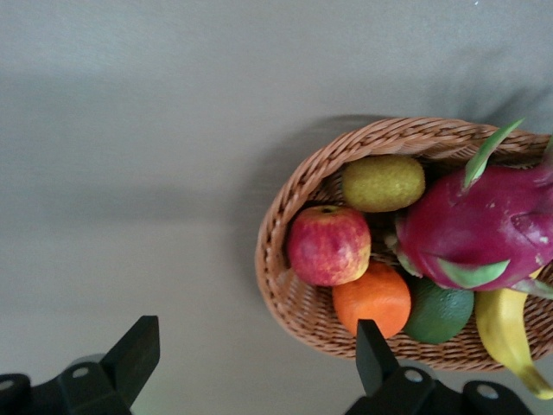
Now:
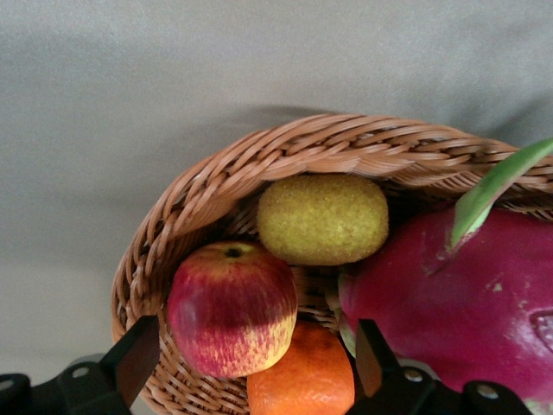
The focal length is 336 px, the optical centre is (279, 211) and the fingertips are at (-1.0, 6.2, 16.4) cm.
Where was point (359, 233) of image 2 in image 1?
[409, 187]
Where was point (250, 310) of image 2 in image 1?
[347, 239]
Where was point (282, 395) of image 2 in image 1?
[364, 299]
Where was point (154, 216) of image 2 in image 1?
[288, 188]
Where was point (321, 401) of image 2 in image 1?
[391, 301]
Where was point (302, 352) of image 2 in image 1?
[373, 274]
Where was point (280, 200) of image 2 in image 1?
[359, 172]
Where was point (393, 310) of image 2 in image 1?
[432, 230]
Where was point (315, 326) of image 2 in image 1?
[377, 261]
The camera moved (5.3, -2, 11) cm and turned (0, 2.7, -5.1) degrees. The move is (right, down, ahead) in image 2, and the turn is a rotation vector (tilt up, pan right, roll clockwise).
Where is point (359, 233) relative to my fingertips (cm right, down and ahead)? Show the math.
In image 1: (409, 187)
Lens distortion: small
With the camera's turn undone = (409, 187) rotated by (0, -2.7, 5.1) degrees = (393, 198)
Disparity in y = 198 - 233 = -35 px
Pixels from centre = 198 - 211 = -13 px
Depth = (focal length * move down - pixels from centre * move ahead) / disparity = (336 * (-2) - (-13) * 11) / (-35) = (-672 - (-143)) / (-35) = -529 / (-35) = 15.1 cm
Right of the camera = (x - centre x) * depth / focal length = (359 - 279) * 15.1 / 336 = 3.6 cm
Down from the camera = (y - centre y) * depth / focal length = (233 - 211) * 15.1 / 336 = 1.0 cm
Offset = (right, down, depth) - fingertips = (3.6, 1.0, 15.1) - (-1.0, 6.2, 16.4) = (4.6, -5.2, -1.3) cm
Would closing now pinch that exact spot? no
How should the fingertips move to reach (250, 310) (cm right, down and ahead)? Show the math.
In image 1: (347, 239)
Lens distortion: small
With the camera's turn undone = (347, 239) rotated by (0, -2.7, 5.1) degrees = (328, 244)
Disparity in x = 328 - 250 = 78 px
Pixels from centre = 328 - 279 = 49 px
Depth = (focal length * move right - pixels from centre * move ahead) / disparity = (336 * 5.3 - 49 * 11) / 78 = (1780.8 - 539) / 78 = 1241.8 / 78 = 15.9 cm
Right of the camera = (x - centre x) * depth / focal length = (250 - 279) * 15.9 / 336 = -1.4 cm
Down from the camera = (y - centre y) * depth / focal length = (310 - 211) * 15.9 / 336 = 4.7 cm
Offset = (right, down, depth) - fingertips = (-1.4, 4.7, 15.9) - (-1.0, 6.2, 16.4) = (-0.4, -1.5, -0.5) cm
Would closing now pinch that exact spot? maybe
